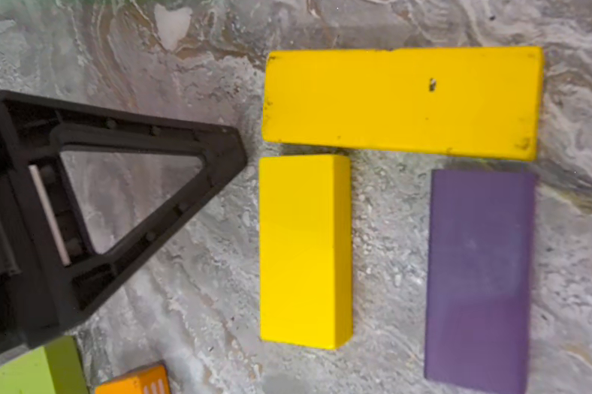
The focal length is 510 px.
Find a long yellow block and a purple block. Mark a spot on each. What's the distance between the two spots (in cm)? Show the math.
Long yellow block: at (454, 102), depth ≈ 15.0 cm
Purple block: at (484, 205), depth ≈ 14.6 cm
Gap in the image plane ≈ 2.9 cm
Depth gap = 15.0 - 14.6 = 0.4 cm
Distance = √(gap in the image plane² + depth gap²) = √(2.9² + 0.4²) = 2.9 cm
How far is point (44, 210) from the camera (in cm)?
14.0
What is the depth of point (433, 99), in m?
0.152
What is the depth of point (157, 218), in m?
0.168
